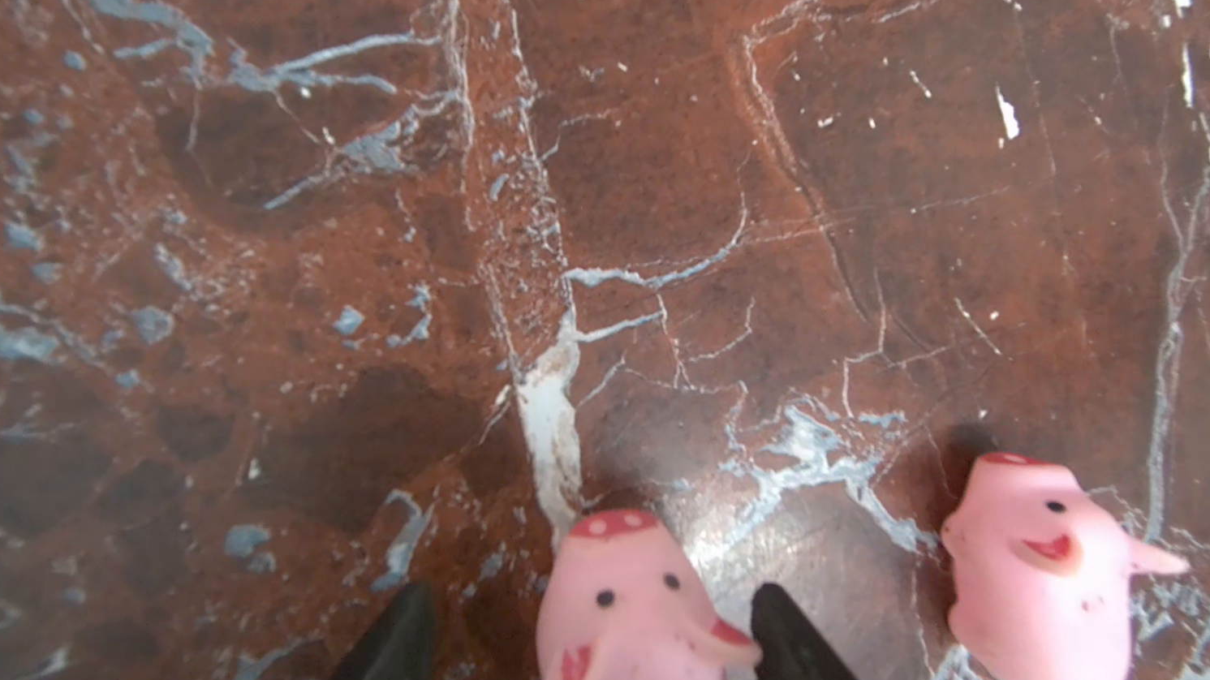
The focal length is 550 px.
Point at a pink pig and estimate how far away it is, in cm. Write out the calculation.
Pixel: (1047, 560)
Opposite edges: (996, 676), (1090, 499)
Size in the image = √((1090 - 996)² + (676 - 499)²) = 200 px
True size ≈ 4.0 cm
Distance = focal length · true size / size in the image = 550 · 4.0 / 200 = 11.0 cm
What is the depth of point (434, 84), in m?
0.105
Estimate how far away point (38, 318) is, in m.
0.087
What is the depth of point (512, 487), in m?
0.105
